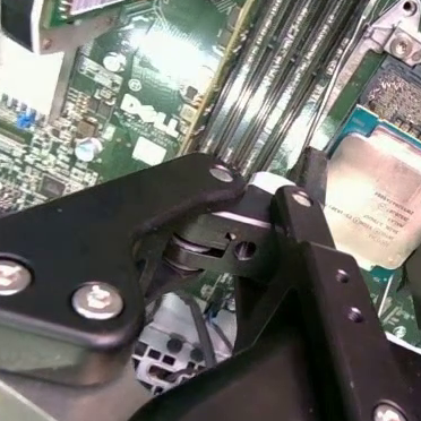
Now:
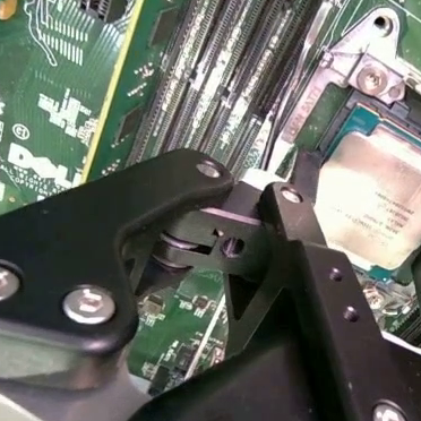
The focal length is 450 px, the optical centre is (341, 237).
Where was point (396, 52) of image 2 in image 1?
[418, 27]
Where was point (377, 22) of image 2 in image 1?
[405, 5]
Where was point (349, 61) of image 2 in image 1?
[384, 33]
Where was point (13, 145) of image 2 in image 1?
[126, 95]
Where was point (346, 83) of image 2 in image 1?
[382, 49]
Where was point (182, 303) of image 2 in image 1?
hidden
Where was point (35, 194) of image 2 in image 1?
[137, 135]
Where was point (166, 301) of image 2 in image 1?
hidden
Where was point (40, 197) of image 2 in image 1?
[141, 138]
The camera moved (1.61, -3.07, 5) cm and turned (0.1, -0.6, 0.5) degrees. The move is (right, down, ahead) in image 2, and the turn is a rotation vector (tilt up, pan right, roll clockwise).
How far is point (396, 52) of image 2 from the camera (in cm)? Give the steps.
Match in image 1: (418, 27)
Lens distortion: small
Corrected for the turn = (418, 27) rotated by (-0.1, 0.6, -0.5) degrees = (421, 27)
Shift in x = 421 - 396 = 25 px
Pixels from centre = 421 - 341 = 80 px
Depth = (focal length × move right - pixels from centre × move ahead) / shift = (450 × 1.61 - 80 × 5) / 25 = (724.5 - 400) / 25 = 324.5 / 25 = 13.0 cm
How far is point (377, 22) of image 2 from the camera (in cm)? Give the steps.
Match in image 1: (405, 5)
Lens distortion: small
Corrected for the turn = (405, 5) rotated by (-0.1, 0.6, -0.5) degrees = (408, 5)
Shift in x = 408 - 377 = 31 px
Pixels from centre = 408 - 341 = 67 px
Depth = (focal length × move right - pixels from centre × move ahead) / shift = (450 × 1.61 - 67 × 5) / 31 = (724.5 - 335) / 31 = 389.5 / 31 = 12.6 cm
